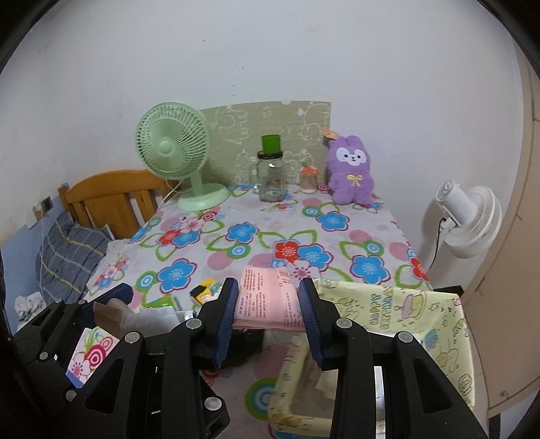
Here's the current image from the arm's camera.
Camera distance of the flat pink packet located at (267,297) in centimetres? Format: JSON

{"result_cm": 11.4}

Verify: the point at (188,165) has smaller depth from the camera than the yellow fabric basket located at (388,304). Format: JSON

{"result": false}

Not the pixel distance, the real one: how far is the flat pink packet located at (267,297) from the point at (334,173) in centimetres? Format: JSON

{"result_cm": 51.9}

